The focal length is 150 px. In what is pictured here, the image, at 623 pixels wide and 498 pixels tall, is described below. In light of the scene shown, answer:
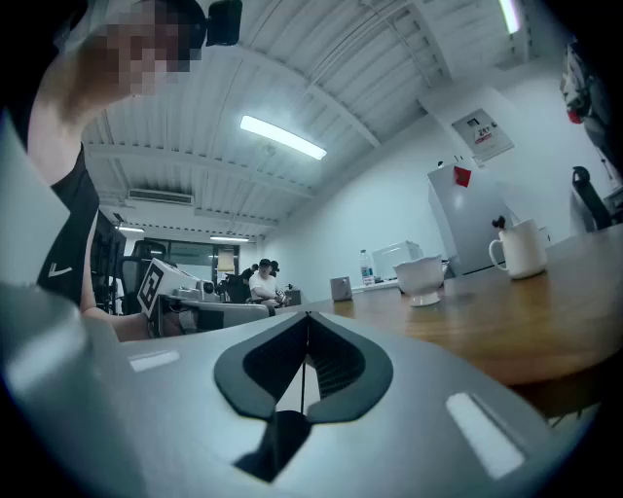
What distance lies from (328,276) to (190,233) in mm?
4392

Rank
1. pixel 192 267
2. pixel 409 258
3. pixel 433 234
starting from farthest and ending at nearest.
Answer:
pixel 192 267
pixel 433 234
pixel 409 258

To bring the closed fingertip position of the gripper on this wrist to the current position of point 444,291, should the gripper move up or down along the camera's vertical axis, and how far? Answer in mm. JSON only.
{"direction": "down", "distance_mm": 63}

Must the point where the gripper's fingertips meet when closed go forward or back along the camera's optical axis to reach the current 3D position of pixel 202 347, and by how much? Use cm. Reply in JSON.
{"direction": "back", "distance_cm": 5.5}

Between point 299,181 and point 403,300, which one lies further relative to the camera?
point 299,181

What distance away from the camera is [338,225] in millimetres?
2562

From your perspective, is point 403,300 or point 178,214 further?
point 178,214

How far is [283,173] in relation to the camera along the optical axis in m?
2.600

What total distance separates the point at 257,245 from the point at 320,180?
3214 millimetres

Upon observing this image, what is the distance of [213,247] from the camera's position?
4.455 metres

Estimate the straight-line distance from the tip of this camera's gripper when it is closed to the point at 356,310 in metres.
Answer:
0.284

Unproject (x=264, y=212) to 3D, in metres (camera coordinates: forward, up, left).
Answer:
(3.850, 0.882, 1.266)

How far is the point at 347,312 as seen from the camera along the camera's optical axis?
1.102 ft

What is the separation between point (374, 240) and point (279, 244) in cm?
284.6

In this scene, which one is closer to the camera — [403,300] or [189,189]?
[403,300]

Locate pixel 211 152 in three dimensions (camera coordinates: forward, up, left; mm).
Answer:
(1808, 1443, 1540)

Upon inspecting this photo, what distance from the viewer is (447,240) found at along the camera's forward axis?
3.434 ft

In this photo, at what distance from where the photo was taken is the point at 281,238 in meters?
4.139

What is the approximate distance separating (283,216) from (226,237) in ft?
6.760

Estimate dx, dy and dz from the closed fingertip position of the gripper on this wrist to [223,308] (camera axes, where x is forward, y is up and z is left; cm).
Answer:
(2.4, -1.2, 8.2)

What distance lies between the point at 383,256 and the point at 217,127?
250.6 centimetres

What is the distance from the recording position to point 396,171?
174.9 cm

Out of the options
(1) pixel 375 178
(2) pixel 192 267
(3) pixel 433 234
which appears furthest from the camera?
(2) pixel 192 267

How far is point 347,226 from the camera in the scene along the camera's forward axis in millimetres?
2414

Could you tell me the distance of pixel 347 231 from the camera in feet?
7.900

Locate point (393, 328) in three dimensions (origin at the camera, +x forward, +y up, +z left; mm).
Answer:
(171, -115, -114)

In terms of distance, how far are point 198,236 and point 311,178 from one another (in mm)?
3966
